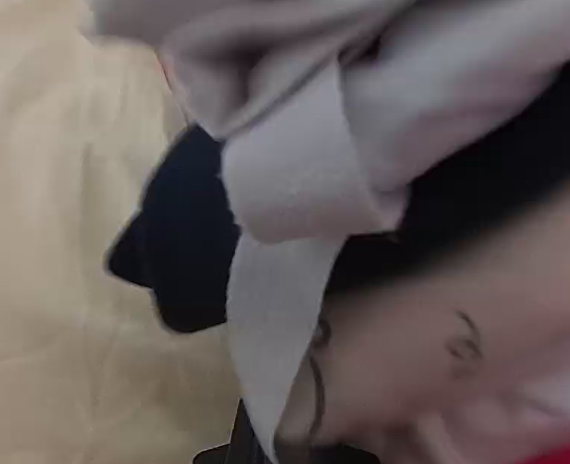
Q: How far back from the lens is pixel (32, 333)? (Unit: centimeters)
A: about 15.7 centimeters
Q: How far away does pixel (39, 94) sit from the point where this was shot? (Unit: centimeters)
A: about 27.1 centimeters
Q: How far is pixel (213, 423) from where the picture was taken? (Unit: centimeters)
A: about 13.0 centimeters
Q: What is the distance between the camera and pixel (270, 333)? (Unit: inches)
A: about 3.3 inches
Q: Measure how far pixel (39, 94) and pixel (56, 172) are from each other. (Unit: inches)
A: about 3.8 inches
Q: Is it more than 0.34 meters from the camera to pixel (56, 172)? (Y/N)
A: N
